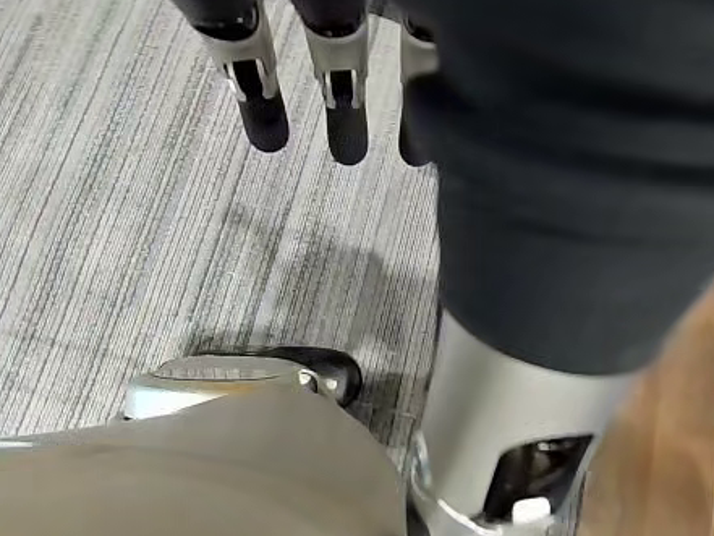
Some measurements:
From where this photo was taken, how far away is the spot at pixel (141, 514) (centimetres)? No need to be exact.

12

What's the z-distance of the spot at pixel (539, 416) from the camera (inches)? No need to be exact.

3

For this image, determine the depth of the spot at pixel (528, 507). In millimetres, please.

97

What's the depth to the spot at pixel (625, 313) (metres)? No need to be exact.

0.06

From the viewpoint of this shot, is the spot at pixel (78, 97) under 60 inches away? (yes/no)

Yes

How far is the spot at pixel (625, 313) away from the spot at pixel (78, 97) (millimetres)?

695

